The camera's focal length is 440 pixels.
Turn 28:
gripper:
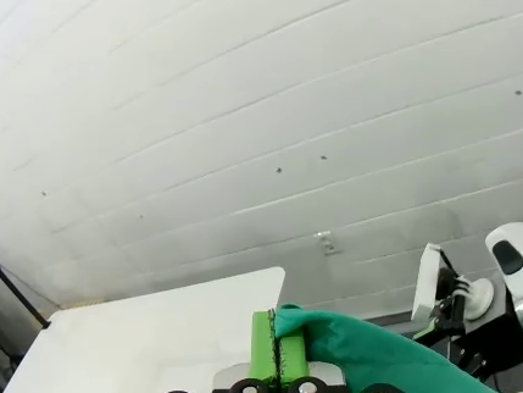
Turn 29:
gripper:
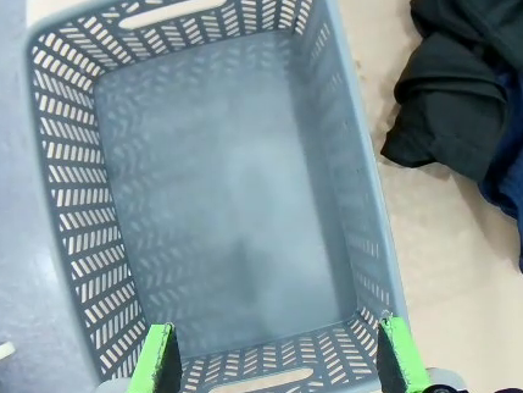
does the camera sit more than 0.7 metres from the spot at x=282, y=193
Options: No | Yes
No
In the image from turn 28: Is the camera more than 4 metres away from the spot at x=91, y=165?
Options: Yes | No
No
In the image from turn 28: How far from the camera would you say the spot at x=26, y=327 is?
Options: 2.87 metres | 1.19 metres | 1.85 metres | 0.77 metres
2.87 metres
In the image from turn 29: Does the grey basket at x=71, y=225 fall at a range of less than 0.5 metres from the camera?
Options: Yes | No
Yes
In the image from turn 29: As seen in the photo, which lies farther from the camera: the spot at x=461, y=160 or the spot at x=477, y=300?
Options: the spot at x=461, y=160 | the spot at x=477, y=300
the spot at x=477, y=300
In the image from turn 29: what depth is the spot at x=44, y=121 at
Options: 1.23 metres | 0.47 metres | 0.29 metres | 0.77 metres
0.29 metres
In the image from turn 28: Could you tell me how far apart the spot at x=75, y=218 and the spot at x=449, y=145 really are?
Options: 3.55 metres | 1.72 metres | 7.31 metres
1.72 metres
